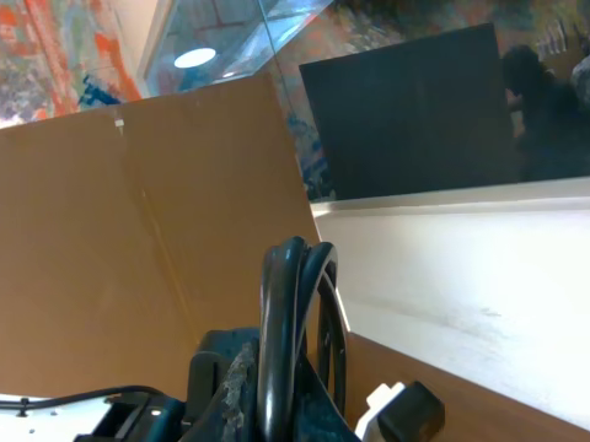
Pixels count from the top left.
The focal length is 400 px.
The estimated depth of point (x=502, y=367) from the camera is 29.1 in.
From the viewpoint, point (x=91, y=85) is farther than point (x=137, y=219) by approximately 53.1 in.
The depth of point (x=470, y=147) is 28.9 in.
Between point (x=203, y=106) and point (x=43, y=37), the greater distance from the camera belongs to point (x=43, y=37).
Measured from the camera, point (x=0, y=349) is 30.3 in away.
